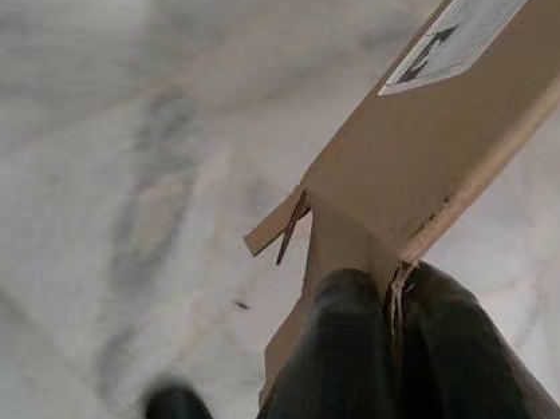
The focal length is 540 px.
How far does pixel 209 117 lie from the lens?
72.5 centimetres

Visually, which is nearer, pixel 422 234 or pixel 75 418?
pixel 422 234

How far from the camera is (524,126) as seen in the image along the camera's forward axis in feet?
0.26

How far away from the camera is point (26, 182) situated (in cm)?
68.9

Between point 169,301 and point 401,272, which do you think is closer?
point 401,272

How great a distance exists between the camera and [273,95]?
0.75m

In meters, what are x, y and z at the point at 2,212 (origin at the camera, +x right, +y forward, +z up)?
(-0.343, 0.680, -0.004)

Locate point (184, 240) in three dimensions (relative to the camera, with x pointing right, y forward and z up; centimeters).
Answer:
(-12.1, 68.6, -4.0)

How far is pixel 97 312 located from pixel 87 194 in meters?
0.15

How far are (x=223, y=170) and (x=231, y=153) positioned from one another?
0.085 ft

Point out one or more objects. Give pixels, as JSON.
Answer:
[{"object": "cardboard strip", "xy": [481, 102]}]

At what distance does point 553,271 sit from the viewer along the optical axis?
73.2 cm

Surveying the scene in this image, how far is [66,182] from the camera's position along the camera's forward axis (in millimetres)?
691

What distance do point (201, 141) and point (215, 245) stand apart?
13.8 cm

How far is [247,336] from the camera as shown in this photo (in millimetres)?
670

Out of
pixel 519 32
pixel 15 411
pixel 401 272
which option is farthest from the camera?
pixel 15 411

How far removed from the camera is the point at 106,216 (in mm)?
686

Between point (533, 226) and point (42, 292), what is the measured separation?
0.66m
